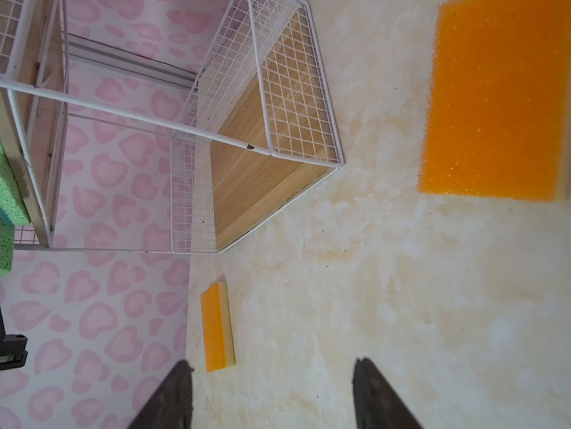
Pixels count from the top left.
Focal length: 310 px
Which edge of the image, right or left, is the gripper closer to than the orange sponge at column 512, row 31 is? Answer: Left
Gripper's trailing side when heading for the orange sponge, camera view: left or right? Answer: Left
